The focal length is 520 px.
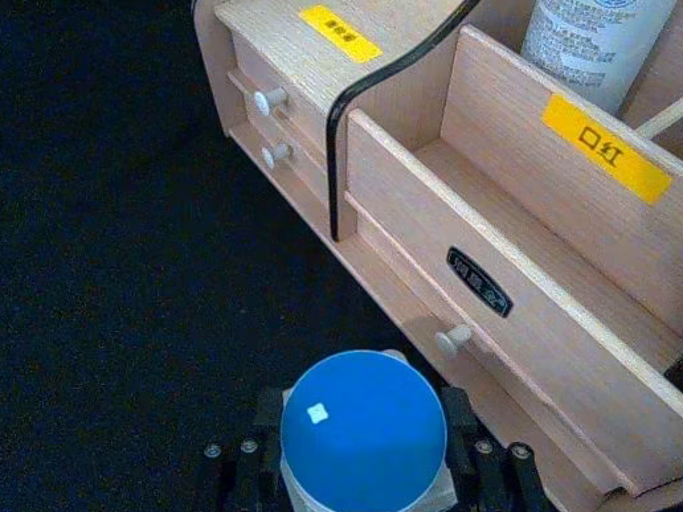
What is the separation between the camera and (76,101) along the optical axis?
0.335m

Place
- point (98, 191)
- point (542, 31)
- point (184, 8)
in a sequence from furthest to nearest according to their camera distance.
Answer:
1. point (184, 8)
2. point (98, 191)
3. point (542, 31)

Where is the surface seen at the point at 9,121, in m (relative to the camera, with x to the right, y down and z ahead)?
(-0.211, -0.086, 0.325)

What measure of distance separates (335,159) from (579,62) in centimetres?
9.8

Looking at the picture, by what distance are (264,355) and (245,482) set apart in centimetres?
11.4

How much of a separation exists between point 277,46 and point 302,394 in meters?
0.159

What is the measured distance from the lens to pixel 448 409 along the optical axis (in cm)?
15.2

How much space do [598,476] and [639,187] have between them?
10.6 centimetres

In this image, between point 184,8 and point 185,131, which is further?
point 184,8

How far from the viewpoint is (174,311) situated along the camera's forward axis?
25.2 centimetres

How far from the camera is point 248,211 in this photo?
28.6 cm

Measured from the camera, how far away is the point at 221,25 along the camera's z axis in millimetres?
263

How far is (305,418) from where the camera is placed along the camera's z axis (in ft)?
0.508

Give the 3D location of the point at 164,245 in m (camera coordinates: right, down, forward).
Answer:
(-0.093, -0.006, 0.273)

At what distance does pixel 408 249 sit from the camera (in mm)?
216

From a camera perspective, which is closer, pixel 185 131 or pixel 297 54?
pixel 297 54

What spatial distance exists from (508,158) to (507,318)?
0.252 feet

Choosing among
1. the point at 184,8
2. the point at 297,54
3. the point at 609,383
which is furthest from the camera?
the point at 184,8

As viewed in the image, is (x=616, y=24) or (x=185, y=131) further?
(x=185, y=131)

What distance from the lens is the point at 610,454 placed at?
0.169 meters

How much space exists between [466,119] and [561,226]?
6.2 centimetres

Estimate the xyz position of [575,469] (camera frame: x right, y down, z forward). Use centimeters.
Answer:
(9.0, 8.2, 20.2)

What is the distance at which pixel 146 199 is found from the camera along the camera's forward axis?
0.953ft
